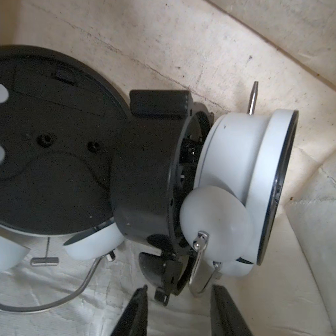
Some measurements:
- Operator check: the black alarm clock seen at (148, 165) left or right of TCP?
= left
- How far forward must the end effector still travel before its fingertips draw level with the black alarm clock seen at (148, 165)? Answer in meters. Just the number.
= 0.051
